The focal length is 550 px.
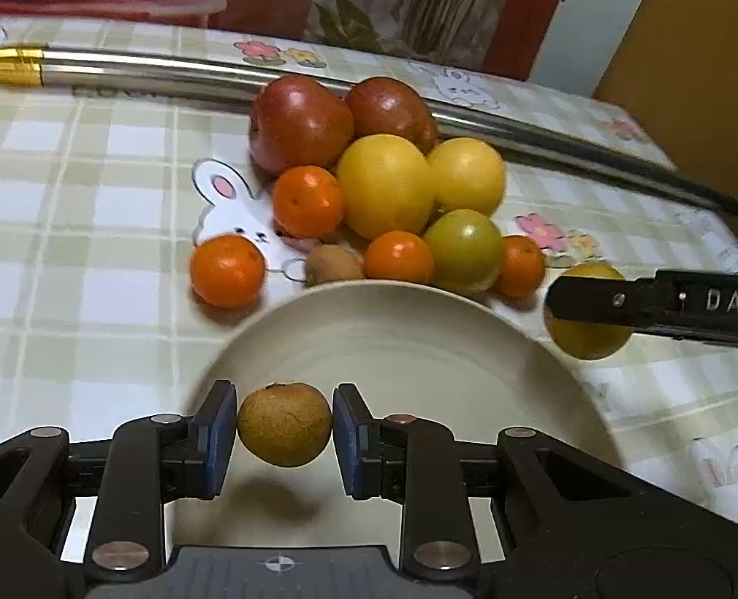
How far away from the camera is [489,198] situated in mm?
308

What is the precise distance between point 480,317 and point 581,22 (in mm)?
1043

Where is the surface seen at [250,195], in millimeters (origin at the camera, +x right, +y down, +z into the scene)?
(-65, -58, 296)

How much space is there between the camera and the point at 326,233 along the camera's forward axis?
0.277 meters

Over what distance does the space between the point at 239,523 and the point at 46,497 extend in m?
0.114

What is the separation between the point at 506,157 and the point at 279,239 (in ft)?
0.764

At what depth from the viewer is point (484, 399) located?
245mm

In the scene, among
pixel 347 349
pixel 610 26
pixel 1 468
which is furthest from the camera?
pixel 610 26

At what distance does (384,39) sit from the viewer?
69.0cm

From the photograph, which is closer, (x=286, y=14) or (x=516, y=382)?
(x=516, y=382)

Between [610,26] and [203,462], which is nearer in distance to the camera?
[203,462]

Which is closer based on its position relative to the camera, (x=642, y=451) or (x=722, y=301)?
(x=722, y=301)

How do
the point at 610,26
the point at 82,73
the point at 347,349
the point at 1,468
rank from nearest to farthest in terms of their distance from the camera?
the point at 1,468 < the point at 347,349 < the point at 82,73 < the point at 610,26

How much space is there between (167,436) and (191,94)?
0.296 meters

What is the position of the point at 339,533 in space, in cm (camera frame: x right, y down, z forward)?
(-0.8, 8.5, 18.6)

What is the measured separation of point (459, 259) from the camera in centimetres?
27.0

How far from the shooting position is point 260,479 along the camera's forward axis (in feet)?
0.617

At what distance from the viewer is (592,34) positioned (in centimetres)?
104.0

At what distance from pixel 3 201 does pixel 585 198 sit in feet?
1.383

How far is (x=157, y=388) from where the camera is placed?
0.202 m

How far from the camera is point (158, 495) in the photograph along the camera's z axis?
74 millimetres

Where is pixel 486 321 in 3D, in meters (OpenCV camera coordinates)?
(0.055, 0.011, 0.254)

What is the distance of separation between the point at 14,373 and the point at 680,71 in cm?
74.4
